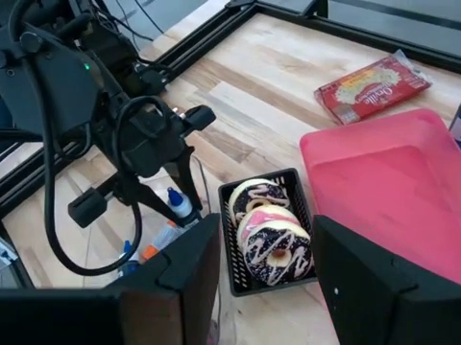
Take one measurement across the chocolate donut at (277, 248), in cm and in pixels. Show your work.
True size: about 7.4 cm
Edge pixels: (270, 222), (285, 281)
Size in pixels = sqrt((285 - 270)^2 + (281 - 222)^2) = 61 px
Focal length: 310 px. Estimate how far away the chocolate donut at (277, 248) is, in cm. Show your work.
Depth = focal length * true size / size in pixels = 310 * 7.4 / 61 = 37.6 cm
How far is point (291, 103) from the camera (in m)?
0.576
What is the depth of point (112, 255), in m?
0.485
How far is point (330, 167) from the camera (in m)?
0.481
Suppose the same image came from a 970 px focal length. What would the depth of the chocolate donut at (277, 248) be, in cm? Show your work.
Depth = focal length * true size / size in pixels = 970 * 7.4 / 61 = 117.7 cm
